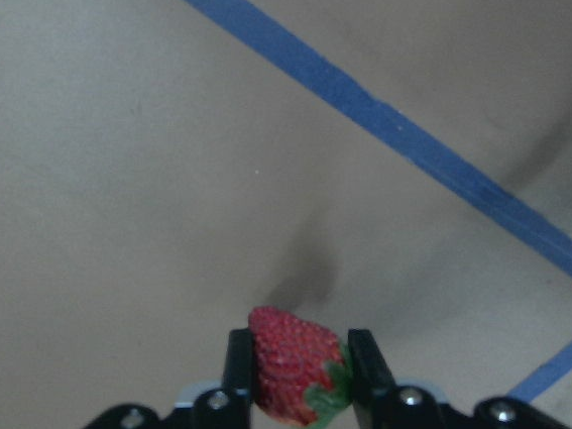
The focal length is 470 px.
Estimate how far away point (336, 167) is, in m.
0.145
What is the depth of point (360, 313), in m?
0.165
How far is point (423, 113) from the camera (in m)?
0.138
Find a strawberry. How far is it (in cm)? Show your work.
Location: (302, 391)
Edge pixels: (257, 371), (349, 364)
Size in pixels = √((349 − 257)² + (371 − 364)²) = 92 px
Physical size ≈ 2.8 cm
Depth = focal length × physical size / size in pixels = 470 × 2.8 / 92 = 14.3 cm
